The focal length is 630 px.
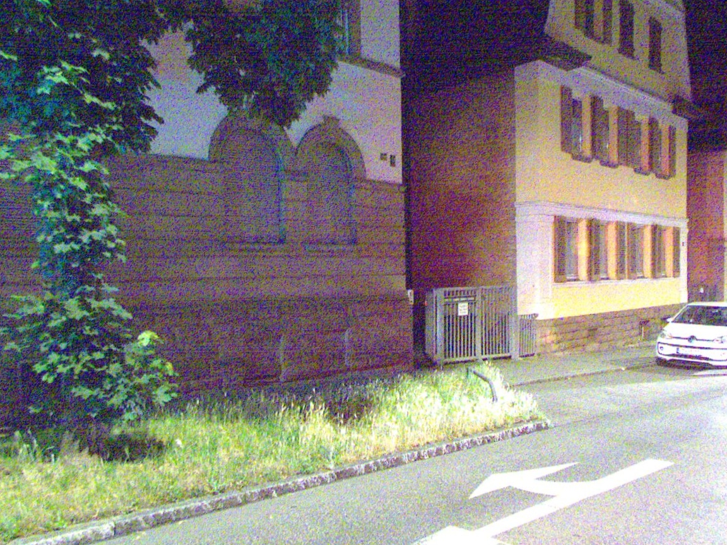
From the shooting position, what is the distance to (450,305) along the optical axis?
1270 cm

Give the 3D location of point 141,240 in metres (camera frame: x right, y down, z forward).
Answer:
(-2.88, -0.40, 7.92)

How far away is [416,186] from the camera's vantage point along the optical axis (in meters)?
17.7

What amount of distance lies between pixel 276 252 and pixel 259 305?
2.87ft

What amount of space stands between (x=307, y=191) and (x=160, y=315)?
3.25 meters

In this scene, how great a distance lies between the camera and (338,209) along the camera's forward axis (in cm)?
1066

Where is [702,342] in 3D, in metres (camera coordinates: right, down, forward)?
(7.24, 1.47, 14.14)

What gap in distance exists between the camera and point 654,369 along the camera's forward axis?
13.6 metres

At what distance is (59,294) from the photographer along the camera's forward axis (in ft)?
15.0

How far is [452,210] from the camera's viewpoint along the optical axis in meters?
16.9

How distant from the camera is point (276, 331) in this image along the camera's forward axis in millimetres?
9404

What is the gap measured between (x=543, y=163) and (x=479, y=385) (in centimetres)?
775

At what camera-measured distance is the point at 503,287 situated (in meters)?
15.7

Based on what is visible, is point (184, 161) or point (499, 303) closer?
point (184, 161)

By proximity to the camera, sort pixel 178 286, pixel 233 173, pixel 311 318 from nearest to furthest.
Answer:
pixel 178 286 < pixel 233 173 < pixel 311 318

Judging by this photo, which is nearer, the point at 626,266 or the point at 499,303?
the point at 499,303

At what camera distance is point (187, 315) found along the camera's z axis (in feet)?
27.2

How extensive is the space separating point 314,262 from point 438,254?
7.68 meters

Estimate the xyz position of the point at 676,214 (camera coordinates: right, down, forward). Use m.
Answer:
(9.75, -1.72, 20.73)

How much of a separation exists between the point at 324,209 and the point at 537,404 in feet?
14.5

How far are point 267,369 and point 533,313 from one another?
785 cm

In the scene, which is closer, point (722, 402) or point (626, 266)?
point (722, 402)

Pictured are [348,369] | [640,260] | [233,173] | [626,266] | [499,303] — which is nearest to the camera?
[233,173]
